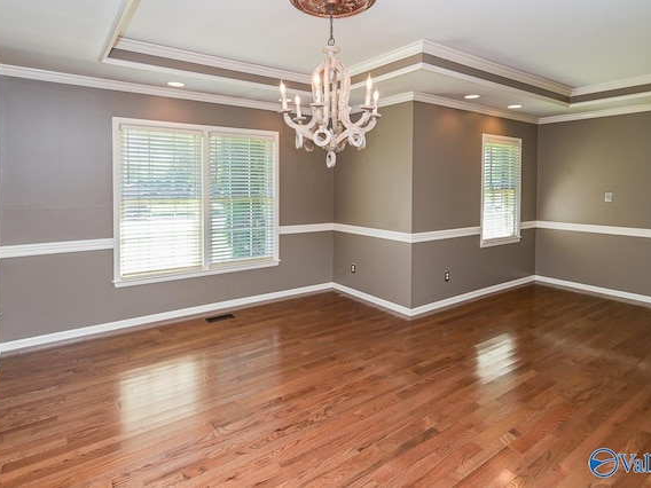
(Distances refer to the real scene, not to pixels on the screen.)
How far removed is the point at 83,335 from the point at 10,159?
1.69 m

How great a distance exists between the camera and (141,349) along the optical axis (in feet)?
12.7

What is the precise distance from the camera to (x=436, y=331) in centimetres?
434

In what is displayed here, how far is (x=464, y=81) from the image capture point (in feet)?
13.2

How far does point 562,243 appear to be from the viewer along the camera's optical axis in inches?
241

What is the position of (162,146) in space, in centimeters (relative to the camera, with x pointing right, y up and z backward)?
(-167, 100, -445)

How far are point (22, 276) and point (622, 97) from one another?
639cm

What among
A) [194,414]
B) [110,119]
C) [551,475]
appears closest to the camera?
[551,475]

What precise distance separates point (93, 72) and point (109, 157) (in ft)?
2.51

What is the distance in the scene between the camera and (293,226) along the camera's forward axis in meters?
5.52

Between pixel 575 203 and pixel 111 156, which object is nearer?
pixel 111 156

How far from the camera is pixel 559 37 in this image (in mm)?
3390

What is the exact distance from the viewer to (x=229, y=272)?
16.6ft

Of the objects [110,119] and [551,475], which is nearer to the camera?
[551,475]

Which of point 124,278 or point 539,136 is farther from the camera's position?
point 539,136

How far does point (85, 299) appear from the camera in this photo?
4188 millimetres

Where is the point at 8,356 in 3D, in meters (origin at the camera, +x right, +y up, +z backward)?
(-2.67, -0.95, -3.69)

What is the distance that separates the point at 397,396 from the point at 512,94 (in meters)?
3.43

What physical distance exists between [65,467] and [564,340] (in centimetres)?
404

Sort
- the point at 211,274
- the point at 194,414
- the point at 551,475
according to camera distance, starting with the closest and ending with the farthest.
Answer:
the point at 551,475, the point at 194,414, the point at 211,274

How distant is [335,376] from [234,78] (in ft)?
9.56

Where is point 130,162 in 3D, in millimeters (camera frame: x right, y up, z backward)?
(-1925, 808, -4295)

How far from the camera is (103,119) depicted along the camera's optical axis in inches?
162
